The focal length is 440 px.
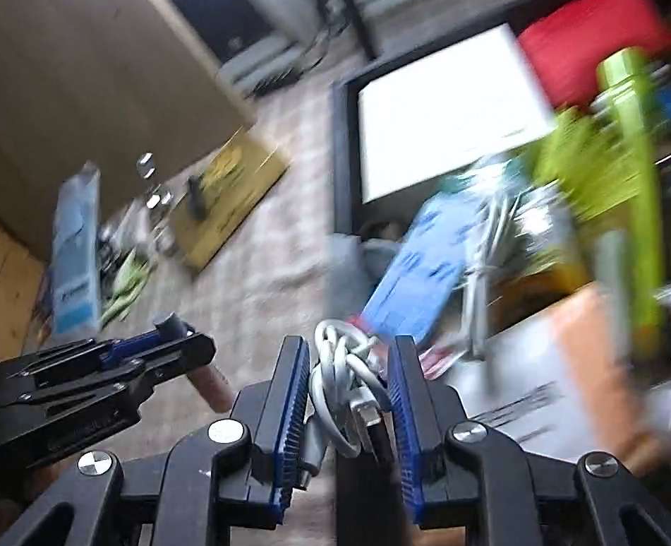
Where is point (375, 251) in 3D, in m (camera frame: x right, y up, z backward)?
(0.021, 0.012, -0.234)

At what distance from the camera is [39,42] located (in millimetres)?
393

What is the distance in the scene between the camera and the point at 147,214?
0.49m

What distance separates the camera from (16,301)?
660 millimetres

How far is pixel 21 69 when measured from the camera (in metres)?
0.42

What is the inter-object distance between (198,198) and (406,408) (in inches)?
13.94

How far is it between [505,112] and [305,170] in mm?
193

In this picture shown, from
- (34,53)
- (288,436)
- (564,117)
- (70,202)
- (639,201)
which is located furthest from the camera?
(70,202)

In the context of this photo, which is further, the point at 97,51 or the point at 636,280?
the point at 97,51

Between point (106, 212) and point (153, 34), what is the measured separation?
30.9 centimetres

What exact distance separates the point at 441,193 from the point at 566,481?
0.593ft

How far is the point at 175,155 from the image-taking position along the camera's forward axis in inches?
20.16

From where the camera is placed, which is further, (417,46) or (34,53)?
(34,53)

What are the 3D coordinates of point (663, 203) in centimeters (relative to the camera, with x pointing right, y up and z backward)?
(13.9, 2.6, -14.5)

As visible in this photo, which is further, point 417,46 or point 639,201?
point 417,46

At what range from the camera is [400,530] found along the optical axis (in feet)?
0.56

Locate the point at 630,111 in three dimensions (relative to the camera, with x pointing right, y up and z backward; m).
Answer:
(0.134, 0.070, -0.154)

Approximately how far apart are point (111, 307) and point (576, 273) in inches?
18.87

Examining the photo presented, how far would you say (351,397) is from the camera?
0.13 m

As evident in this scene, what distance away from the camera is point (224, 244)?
398 mm

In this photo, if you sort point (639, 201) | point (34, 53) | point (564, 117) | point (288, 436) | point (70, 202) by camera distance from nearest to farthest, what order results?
point (288, 436) → point (639, 201) → point (564, 117) → point (34, 53) → point (70, 202)

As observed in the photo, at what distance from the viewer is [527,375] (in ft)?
0.52

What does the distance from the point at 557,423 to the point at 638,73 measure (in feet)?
0.54
